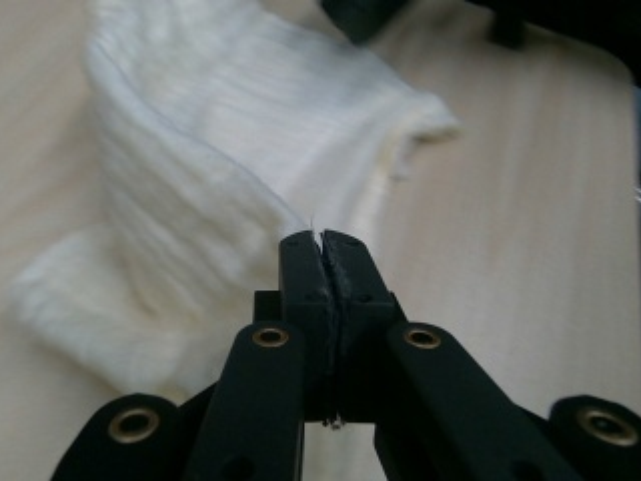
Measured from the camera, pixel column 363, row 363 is 8 centimetres away.
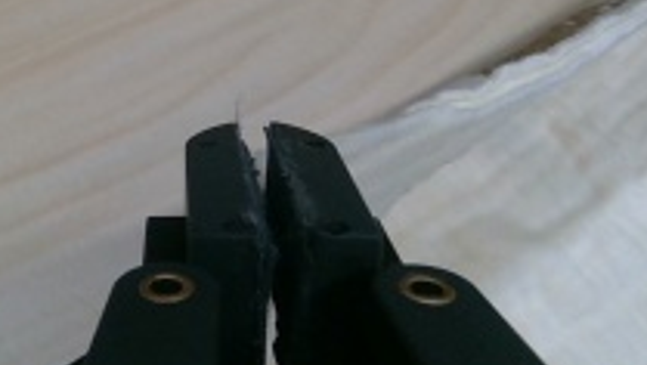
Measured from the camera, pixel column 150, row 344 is 6 centimetres away.
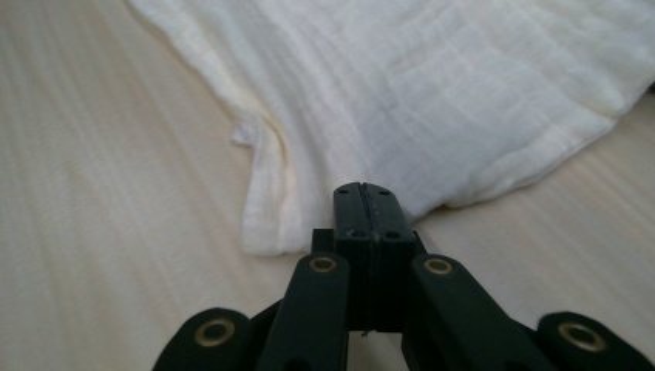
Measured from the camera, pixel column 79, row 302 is 11 centimetres away.
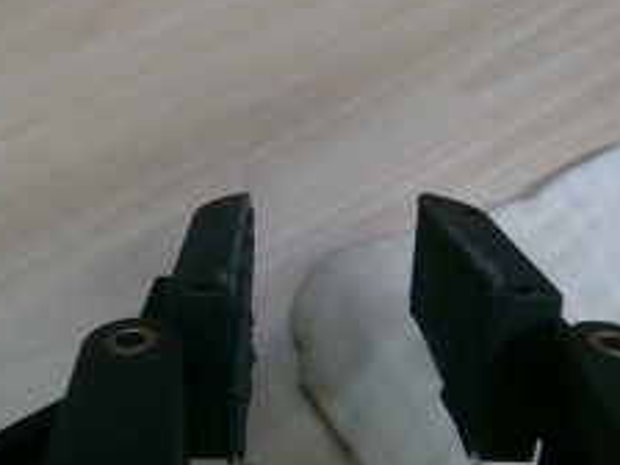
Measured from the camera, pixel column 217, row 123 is 14 centimetres away.
